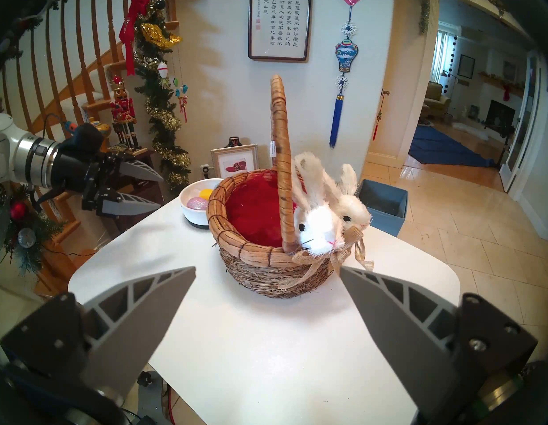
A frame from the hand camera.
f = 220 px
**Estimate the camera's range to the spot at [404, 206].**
The camera is 1.347 m from the spot at [404, 206].

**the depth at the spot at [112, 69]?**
It's 0.971 m away.

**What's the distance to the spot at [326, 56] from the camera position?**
Close to 1.177 m.

